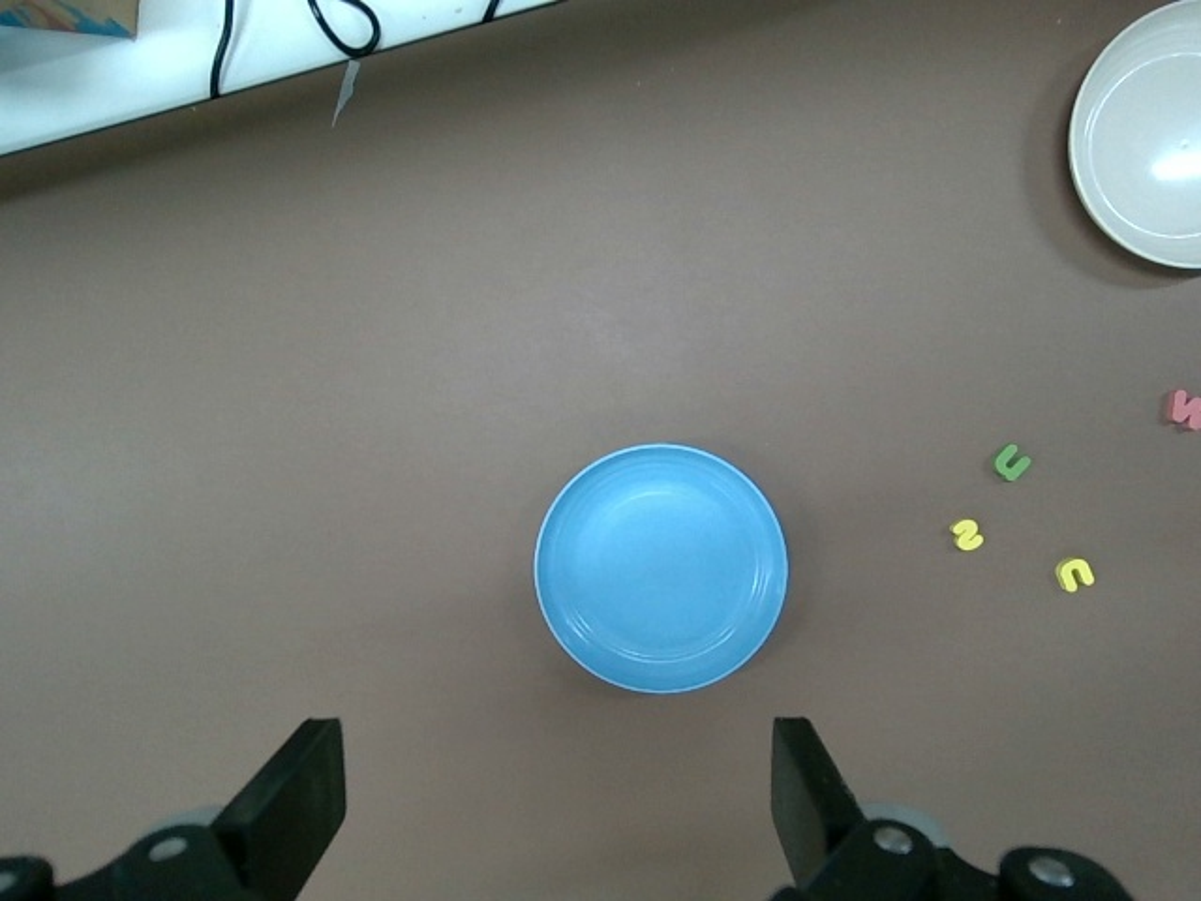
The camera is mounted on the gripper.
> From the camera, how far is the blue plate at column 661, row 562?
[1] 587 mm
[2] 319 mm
[1] 587 mm
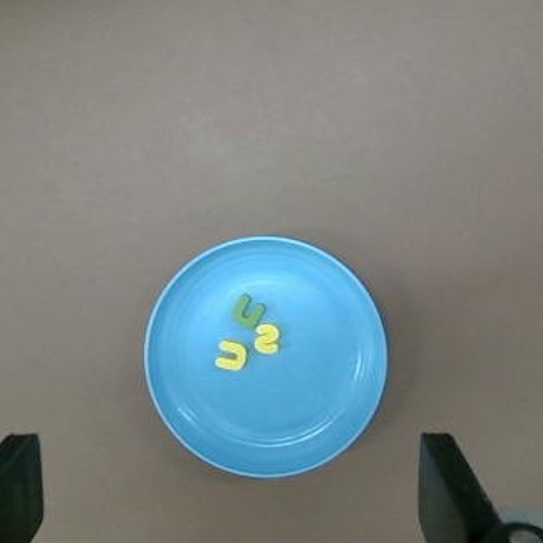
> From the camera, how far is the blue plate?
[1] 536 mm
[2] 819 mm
[1] 536 mm
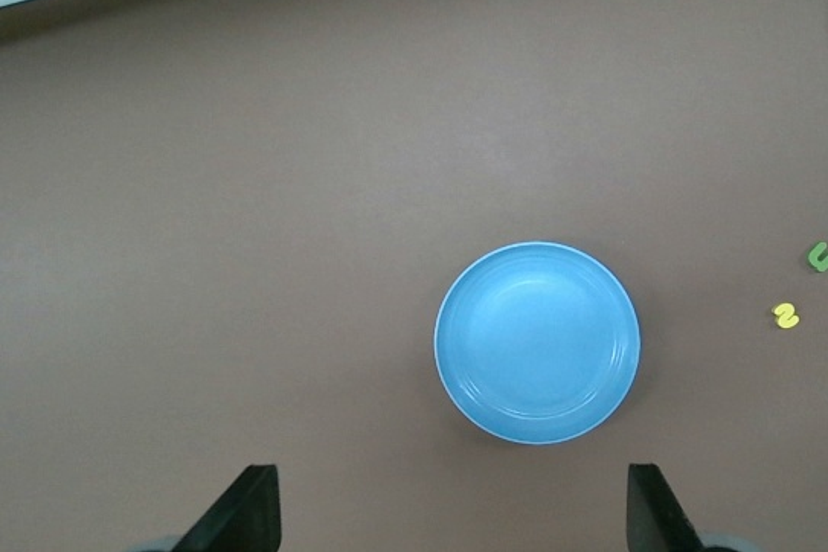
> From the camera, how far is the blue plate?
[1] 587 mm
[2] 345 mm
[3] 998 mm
[1] 587 mm
